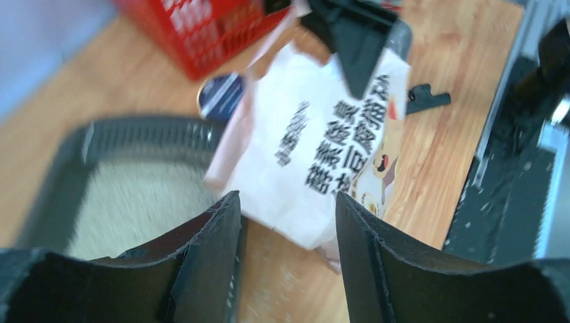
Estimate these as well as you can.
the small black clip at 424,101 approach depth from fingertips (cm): 32.1
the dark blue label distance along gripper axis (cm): 29.1
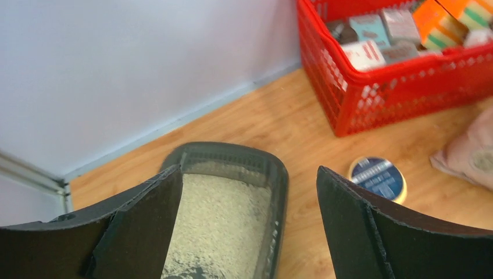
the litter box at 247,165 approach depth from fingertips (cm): 20.0
